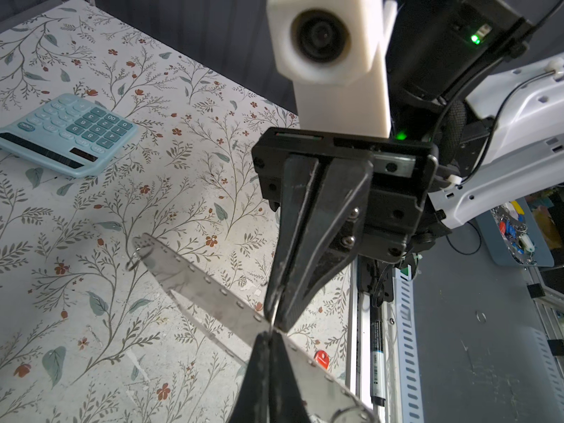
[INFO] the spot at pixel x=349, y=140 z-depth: 13.8 cm
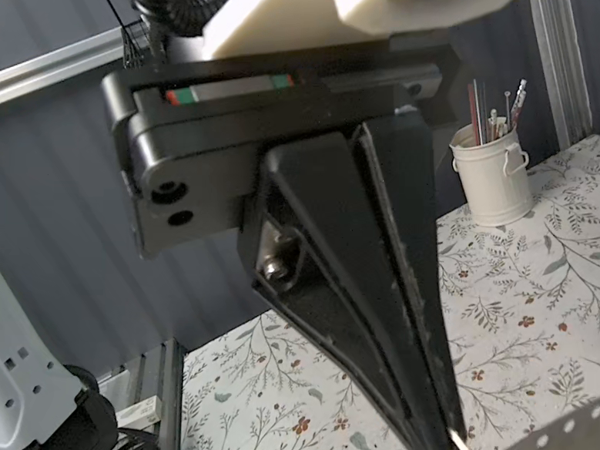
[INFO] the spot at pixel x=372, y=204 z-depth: 13.1 cm
